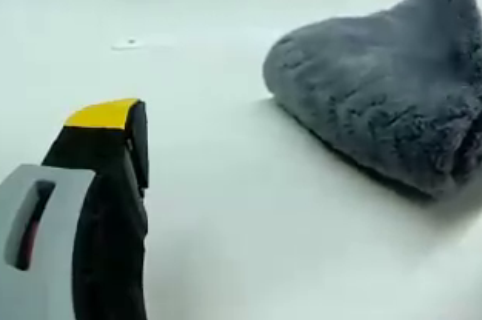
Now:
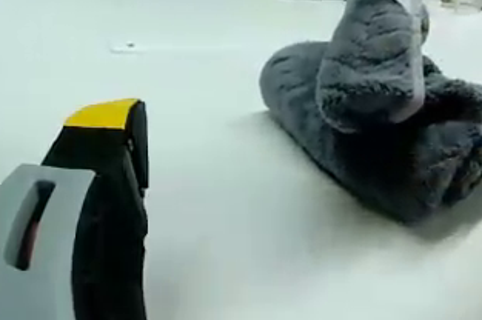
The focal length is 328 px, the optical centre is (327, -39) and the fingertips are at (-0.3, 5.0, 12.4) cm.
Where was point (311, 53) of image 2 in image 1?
[310, 34]
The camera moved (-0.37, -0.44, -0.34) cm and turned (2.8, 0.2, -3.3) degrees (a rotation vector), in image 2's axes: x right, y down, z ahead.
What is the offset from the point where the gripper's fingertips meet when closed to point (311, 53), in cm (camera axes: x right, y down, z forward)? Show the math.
Same point in image 1: (310, 34)
Lens distortion: small
Without the rotation = (310, 34) rotated by (-2.8, -0.2, 3.3) degrees = (304, 50)
Disparity in x = 304 - 311 = -7 px, too small to triangulate
Depth by eye ≈ 25.3 cm
Right of the camera ≈ -1.2 cm
Down from the camera ≈ 7.3 cm
From the fingertips = (right, down, depth) - fingertips = (-1.2, 7.3, 25.3) - (-0.3, 5.0, 12.4) = (-0.9, 2.3, 12.9) cm
Would closing now pinch that exact spot? no
